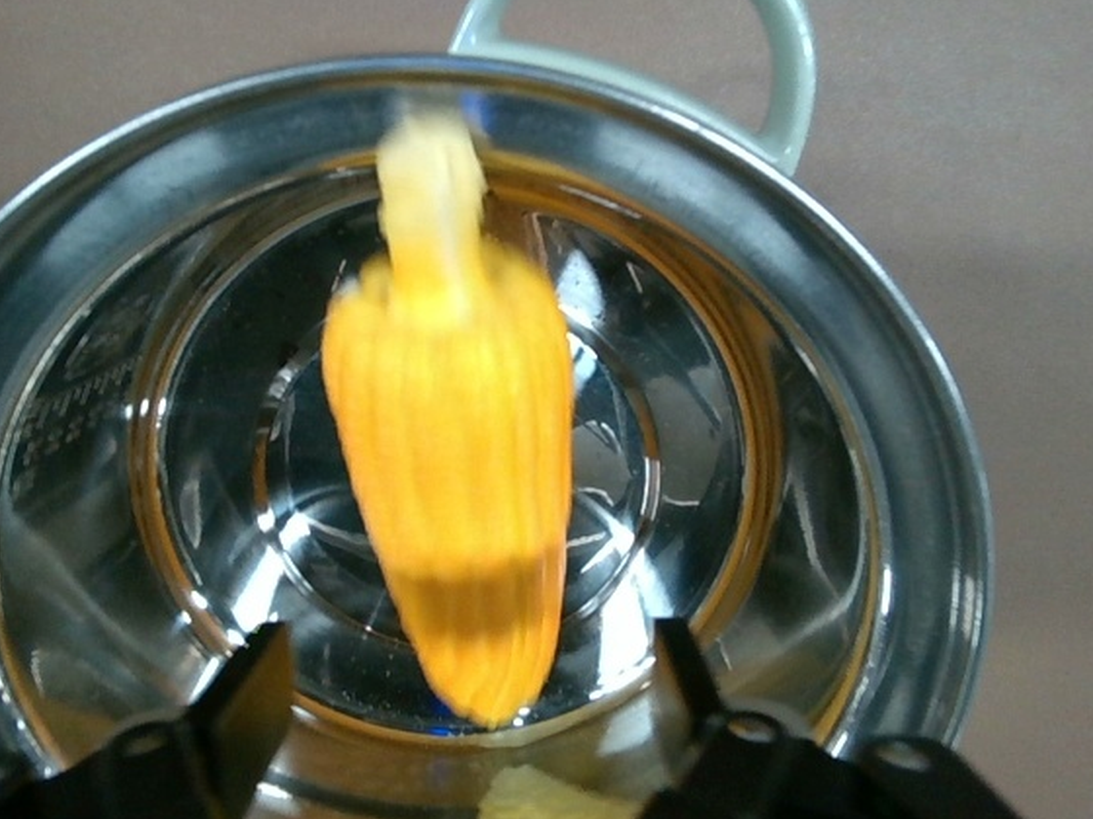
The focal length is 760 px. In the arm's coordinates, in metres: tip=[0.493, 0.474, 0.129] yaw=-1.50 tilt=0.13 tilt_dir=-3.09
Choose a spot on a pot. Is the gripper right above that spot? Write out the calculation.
Pot: pixel (121, 490)
Where the gripper would land: (479, 579)
Error right in the image: about -0.105 m
Error up in the image: about 0.010 m
Image right, in the arm's axes = (cos(yaw), sin(yaw)) = (cos(-1.50), sin(-1.50)) = (0.071, -0.997)
Image up, in the arm's axes = (-sin(yaw), cos(yaw)) = (0.997, 0.071)
Move = error right * image right + error up * image up = -0.105 * (0.071, -0.997) + 0.010 * (0.997, 0.071) = (0.003, 0.105) m
Goal = tip + move = (0.493, 0.474) + (0.003, 0.105) = (0.496, 0.579) m
Length of the move = sqrt(0.003^2 + 0.105^2) = 0.105 m
Lined up (within 0.02 m)? 0.105 >= 0.02, so no
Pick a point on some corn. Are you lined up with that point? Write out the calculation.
Corn: pixel (447, 361)
Where the gripper would land: (479, 579)
Error right in the image: about -0.005 m
Error up in the image: about 0.058 m
Image right, in the arm's axes = (cos(yaw), sin(yaw)) = (cos(-1.50), sin(-1.50)) = (0.071, -0.997)
Image up, in the arm's axes = (-sin(yaw), cos(yaw)) = (0.997, 0.071)
Move = error right * image right + error up * image up = -0.005 * (0.071, -0.997) + 0.058 * (0.997, 0.071) = (0.057, 0.009) m
Goal = tip + move = (0.493, 0.474) + (0.057, 0.009) = (0.550, 0.483) m
Length of the move = sqrt(0.057^2 + 0.009^2) = 0.058 m
Lined up (within 0.02 m)? 0.058 >= 0.02, so no
